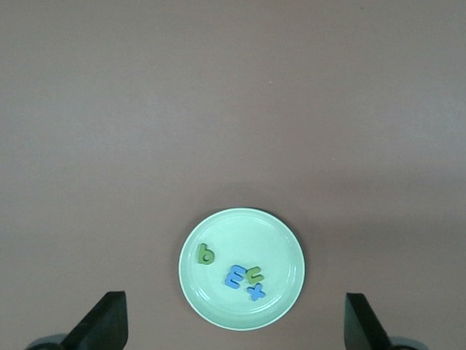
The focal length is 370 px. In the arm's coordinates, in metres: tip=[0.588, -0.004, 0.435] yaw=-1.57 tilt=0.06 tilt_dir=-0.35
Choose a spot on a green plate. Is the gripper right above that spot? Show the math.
Green plate: pixel (248, 239)
Spot straight below the gripper: (247, 204)
Offset right in the image: about 0.000 m
Offset up in the image: about -0.057 m
Image right, in the arm's axes = (cos(yaw), sin(yaw)) = (cos(-1.57), sin(-1.57)) = (0.001, -1.000)
Image up, in the arm's axes = (-sin(yaw), cos(yaw)) = (1.000, 0.001)
Move = offset right * image right + offset up * image up = 0.000 * (0.001, -1.000) + (-0.057) * (1.000, 0.001) = (-0.057, 0.000) m
Target = tip + move = (0.588, -0.004) + (-0.057, 0.000) = (0.531, -0.004) m
Length of the move = sqrt((-0.057)^2 + 0.000^2) = 0.057 m
Lined up (within 0.02 m)? 0.057 >= 0.02, so no
